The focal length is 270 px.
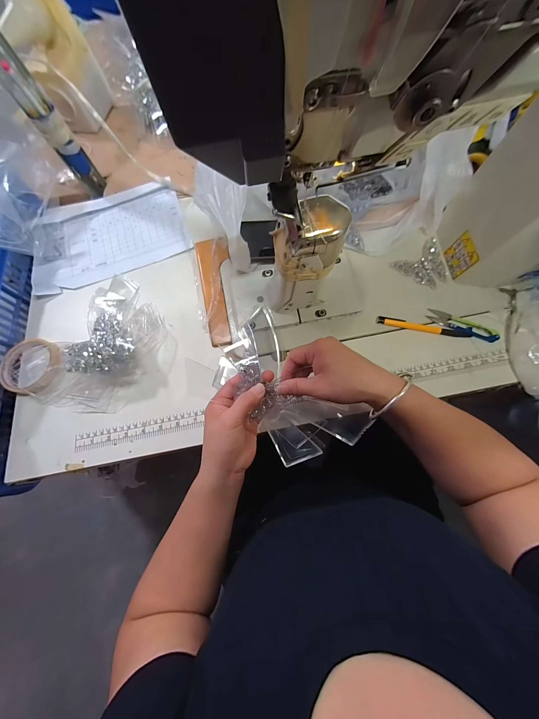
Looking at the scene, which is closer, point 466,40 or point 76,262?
point 466,40

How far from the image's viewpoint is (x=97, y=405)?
0.410 meters

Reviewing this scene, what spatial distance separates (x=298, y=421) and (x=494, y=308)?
1.196 feet

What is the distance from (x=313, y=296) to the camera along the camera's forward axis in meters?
0.405

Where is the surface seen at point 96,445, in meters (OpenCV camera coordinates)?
(-0.251, 0.125, 0.392)

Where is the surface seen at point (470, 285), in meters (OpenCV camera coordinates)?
(0.321, -0.118, 0.430)

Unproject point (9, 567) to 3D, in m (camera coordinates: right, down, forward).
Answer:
(-0.948, 0.759, 0.983)

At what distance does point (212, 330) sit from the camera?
0.434m

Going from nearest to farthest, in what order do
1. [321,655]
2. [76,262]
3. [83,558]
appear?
[321,655] < [76,262] < [83,558]

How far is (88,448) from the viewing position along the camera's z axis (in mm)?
392

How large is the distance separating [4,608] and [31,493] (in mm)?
389

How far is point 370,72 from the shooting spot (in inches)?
4.58

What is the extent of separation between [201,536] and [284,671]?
14.9 centimetres

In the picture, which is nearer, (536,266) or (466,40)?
(466,40)

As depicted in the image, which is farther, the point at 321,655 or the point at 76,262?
the point at 76,262

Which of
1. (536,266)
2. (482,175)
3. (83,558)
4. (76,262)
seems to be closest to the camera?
(482,175)

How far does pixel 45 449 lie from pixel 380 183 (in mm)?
707

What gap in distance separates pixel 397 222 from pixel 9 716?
1809 millimetres

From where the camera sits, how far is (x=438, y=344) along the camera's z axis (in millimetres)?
422

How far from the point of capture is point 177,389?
41.1 centimetres

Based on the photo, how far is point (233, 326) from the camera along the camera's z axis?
1.425 feet

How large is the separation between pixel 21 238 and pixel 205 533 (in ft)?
1.909

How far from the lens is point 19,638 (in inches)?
37.15
